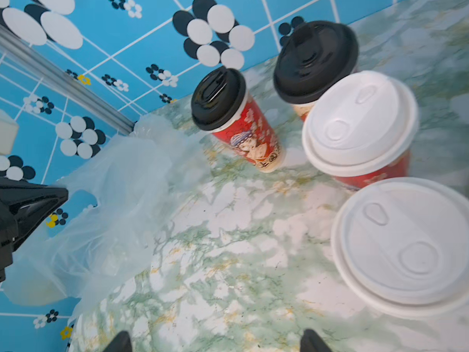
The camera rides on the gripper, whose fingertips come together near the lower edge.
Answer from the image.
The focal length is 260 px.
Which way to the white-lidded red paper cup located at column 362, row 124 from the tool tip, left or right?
Right
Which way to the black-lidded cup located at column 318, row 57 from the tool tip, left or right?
Right
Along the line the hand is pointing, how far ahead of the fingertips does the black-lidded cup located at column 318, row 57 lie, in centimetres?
Approx. 22.9 cm
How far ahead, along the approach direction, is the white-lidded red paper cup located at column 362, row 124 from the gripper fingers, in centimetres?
Approx. 15.0 cm
